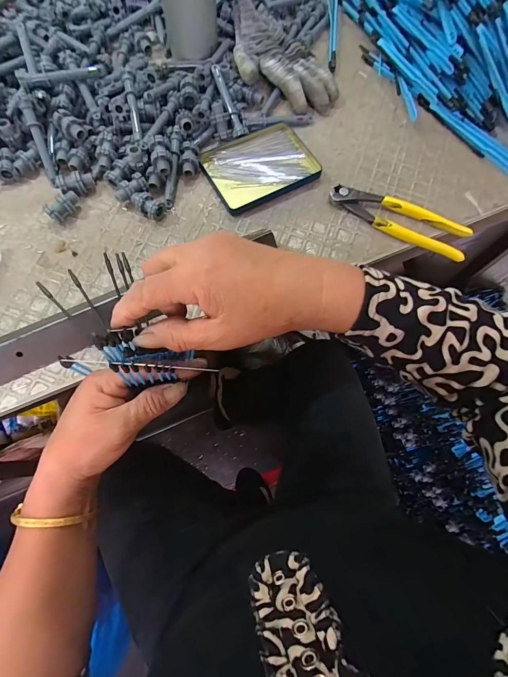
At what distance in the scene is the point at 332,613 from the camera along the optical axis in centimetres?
20.2

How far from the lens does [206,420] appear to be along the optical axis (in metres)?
1.07

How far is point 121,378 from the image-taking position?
10.16 inches

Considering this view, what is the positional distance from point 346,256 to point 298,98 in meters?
0.23

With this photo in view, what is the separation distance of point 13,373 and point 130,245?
0.18m

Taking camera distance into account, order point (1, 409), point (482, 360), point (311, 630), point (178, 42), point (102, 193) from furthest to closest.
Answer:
point (178, 42) > point (102, 193) > point (1, 409) > point (482, 360) > point (311, 630)

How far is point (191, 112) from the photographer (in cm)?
41.2

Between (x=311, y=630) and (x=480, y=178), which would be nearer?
(x=311, y=630)

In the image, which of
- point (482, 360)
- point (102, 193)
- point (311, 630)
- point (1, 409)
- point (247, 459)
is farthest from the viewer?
point (247, 459)

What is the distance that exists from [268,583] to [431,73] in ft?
2.02

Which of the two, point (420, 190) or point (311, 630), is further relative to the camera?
point (420, 190)

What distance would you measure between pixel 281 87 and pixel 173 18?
0.526 feet

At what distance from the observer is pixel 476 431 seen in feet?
0.85

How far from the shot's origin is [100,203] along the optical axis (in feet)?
1.31

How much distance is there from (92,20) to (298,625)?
0.71m

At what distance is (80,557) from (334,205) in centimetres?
42.8

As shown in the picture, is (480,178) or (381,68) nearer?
(480,178)

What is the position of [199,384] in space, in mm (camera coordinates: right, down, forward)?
(-173, 147, 1073)

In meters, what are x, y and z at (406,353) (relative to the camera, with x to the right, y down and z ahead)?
(0.105, 0.010, 0.232)

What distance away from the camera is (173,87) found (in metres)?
0.42

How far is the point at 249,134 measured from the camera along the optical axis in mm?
435

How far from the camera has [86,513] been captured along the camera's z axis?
10.55 inches

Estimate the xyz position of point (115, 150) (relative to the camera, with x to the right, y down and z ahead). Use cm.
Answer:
(-16.3, -22.2, 39.6)
